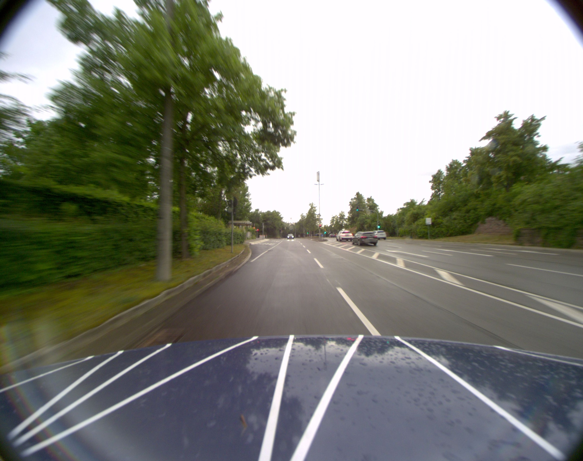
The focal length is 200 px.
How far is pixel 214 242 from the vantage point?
11.6 m

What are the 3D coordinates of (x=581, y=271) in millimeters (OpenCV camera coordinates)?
(10647, 1427, 7544)

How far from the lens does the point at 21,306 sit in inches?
127

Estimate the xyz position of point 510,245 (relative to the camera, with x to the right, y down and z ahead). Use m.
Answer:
(16.25, 0.98, 15.27)

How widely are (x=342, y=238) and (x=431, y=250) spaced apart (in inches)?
610

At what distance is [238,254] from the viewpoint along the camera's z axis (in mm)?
11671

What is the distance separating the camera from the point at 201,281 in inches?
237

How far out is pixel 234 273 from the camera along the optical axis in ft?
25.9

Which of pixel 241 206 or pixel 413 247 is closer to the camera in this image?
pixel 413 247

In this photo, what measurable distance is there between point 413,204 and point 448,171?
14805 mm

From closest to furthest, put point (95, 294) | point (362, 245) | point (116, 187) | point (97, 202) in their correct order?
1. point (95, 294)
2. point (116, 187)
3. point (97, 202)
4. point (362, 245)

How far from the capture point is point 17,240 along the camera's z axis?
3.20 metres

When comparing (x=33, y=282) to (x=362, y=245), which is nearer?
(x=33, y=282)

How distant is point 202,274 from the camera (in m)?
5.94

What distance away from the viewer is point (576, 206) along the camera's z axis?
11.7 m

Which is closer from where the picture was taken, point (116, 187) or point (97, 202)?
point (116, 187)

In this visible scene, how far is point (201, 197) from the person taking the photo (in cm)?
942

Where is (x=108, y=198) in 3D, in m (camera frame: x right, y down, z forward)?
(-8.16, -1.52, 9.05)

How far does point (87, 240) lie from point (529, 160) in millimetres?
31371

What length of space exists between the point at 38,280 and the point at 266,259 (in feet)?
30.0

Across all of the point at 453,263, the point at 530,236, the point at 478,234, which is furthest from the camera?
the point at 478,234

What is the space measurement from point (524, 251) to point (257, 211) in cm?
6135

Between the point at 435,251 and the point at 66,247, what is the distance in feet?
59.4
